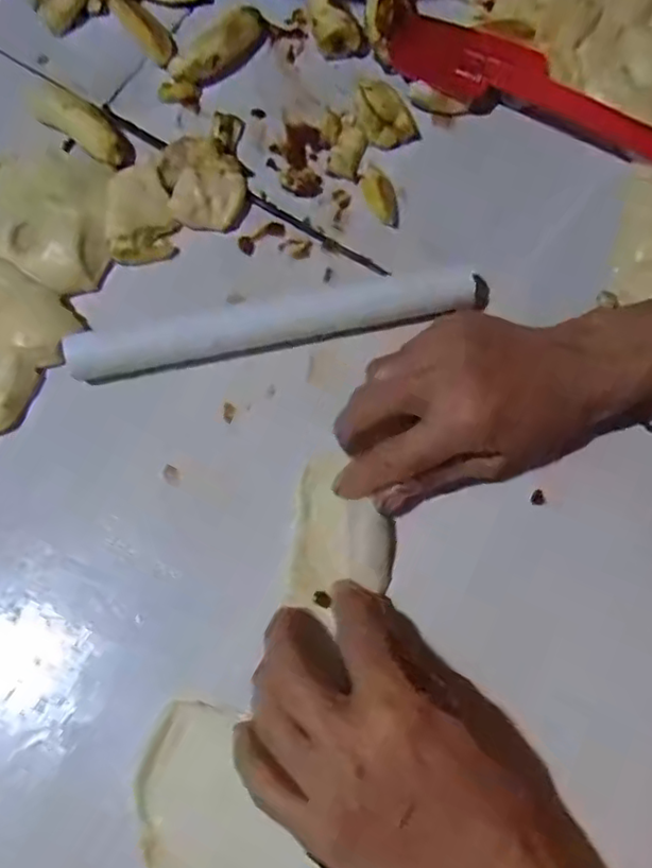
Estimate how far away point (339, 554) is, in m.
0.35
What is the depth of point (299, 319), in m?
0.37
